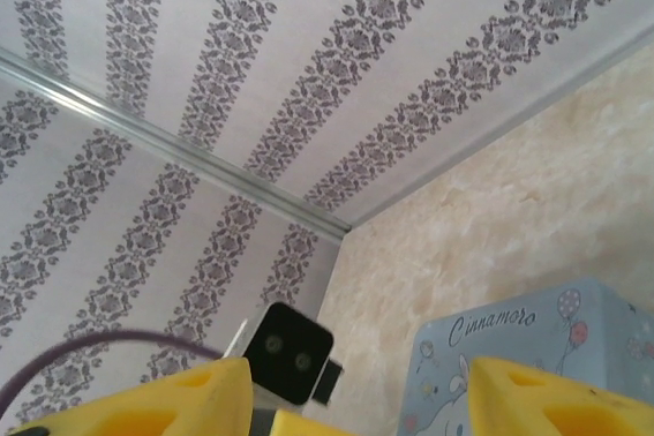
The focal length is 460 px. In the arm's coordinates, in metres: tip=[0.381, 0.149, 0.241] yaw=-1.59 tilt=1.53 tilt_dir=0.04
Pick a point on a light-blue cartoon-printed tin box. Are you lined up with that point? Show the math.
Light-blue cartoon-printed tin box: pixel (577, 330)
Spot straight below the gripper: below the picture
Offset right in the picture ≈ -0.021 m
Offset up in the picture ≈ 0.113 m
Picture right, in the arm's axes = (cos(yaw), sin(yaw)) = (cos(-1.59), sin(-1.59)) = (-0.019, -1.000)
Picture up, in the arm's axes = (-sin(yaw), cos(yaw)) = (1.000, -0.019)
Move = offset right · picture right + offset up · picture up = -0.021 · (-0.019, -1.000) + 0.113 · (1.000, -0.019) = (0.113, 0.019) m
Goal = tip + move = (0.381, 0.149) + (0.113, 0.019) = (0.494, 0.168) m
Distance to move = √(0.113² + 0.019²) = 0.115 m
Lined up (within 0.02 m)? 0.115 ≥ 0.02, so no
